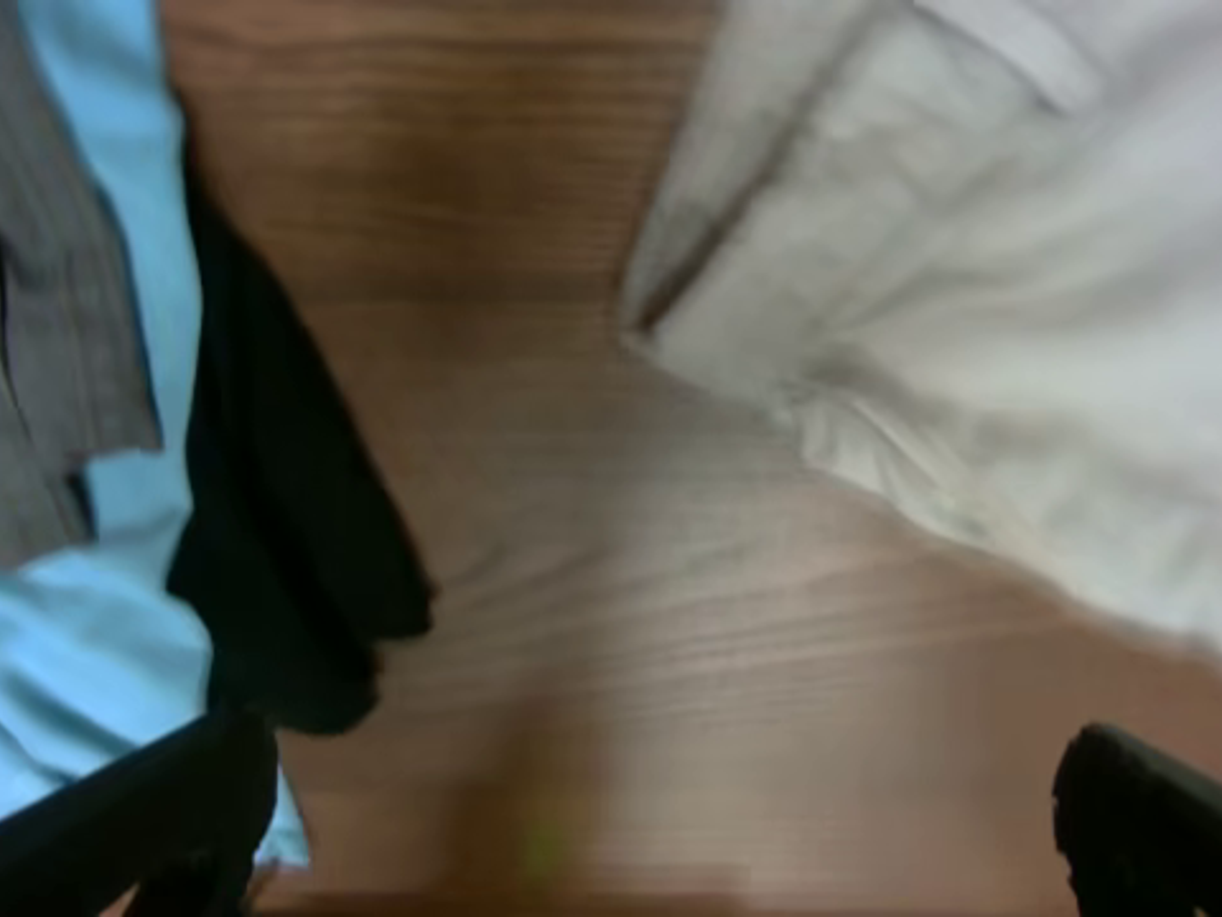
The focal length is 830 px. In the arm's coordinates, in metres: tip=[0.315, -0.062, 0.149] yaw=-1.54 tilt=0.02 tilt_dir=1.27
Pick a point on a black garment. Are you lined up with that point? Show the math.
Black garment: at (299, 576)
Going straight down, the gripper lands at: (681, 335)
Offset right in the image ≈ -0.117 m
Offset up in the image ≈ -0.073 m
Image right, in the arm's axes = (cos(yaw), sin(yaw)) = (cos(-1.54), sin(-1.54)) = (0.031, -1.000)
Image up, in the arm's axes = (-sin(yaw), cos(yaw)) = (1.000, 0.031)
Move = offset right * image right + offset up * image up = -0.117 * (0.031, -1.000) + (-0.073) * (1.000, 0.031) = (-0.077, 0.115) m
Target = tip + move = (0.315, -0.062) + (-0.077, 0.115) = (0.238, 0.053) m
Distance to move = sqrt((-0.077)^2 + 0.115^2) = 0.138 m
Lined up (within 0.02 m)? 0.138 >= 0.02, so no
